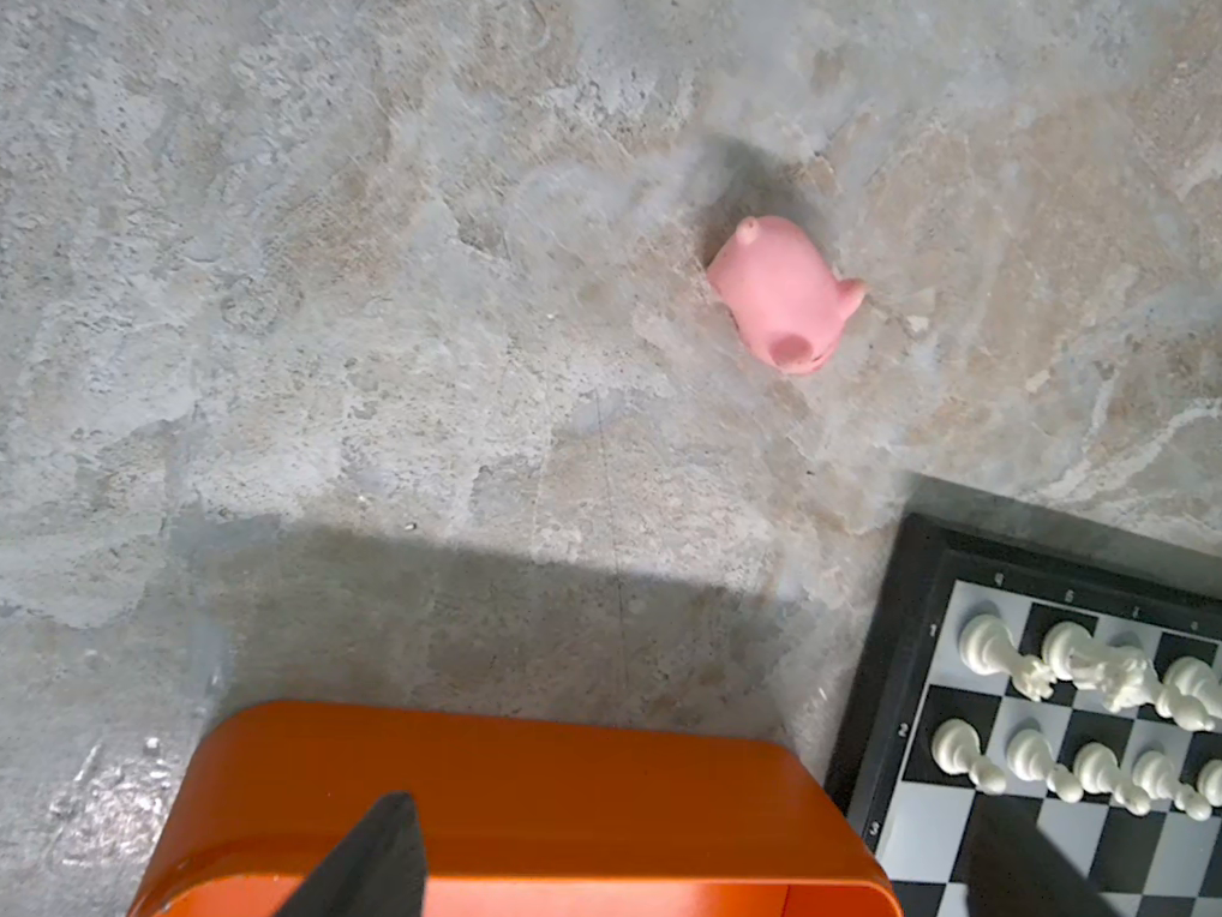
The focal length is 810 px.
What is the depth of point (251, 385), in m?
0.201
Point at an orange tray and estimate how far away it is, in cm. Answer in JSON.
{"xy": [657, 910], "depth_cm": 25.5}
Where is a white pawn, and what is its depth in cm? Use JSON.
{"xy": [986, 645], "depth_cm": 25.8}
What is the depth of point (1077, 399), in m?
0.291
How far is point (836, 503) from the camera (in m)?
0.262
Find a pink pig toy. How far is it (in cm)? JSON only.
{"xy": [794, 305], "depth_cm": 22.0}
